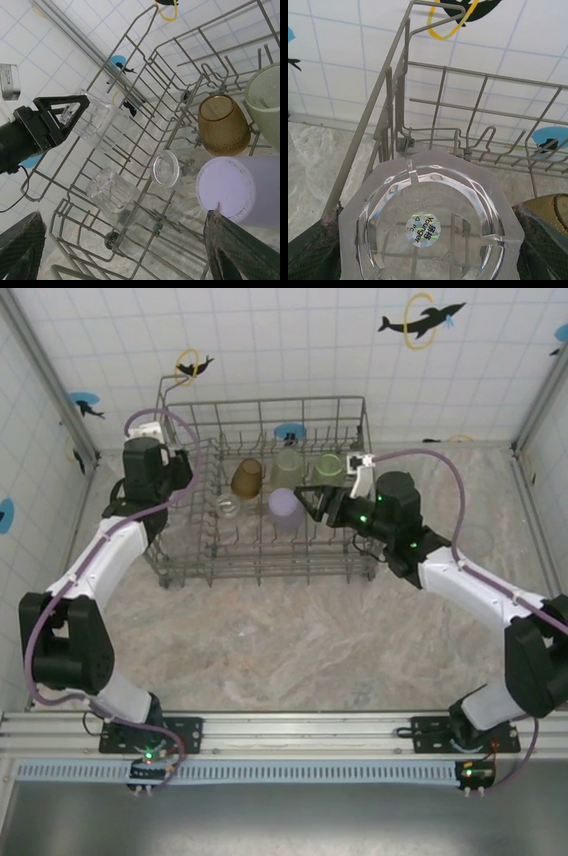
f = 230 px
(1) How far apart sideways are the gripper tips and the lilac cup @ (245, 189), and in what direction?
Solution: 4.0 inches to the right
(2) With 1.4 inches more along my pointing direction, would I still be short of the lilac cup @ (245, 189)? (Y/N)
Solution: Y
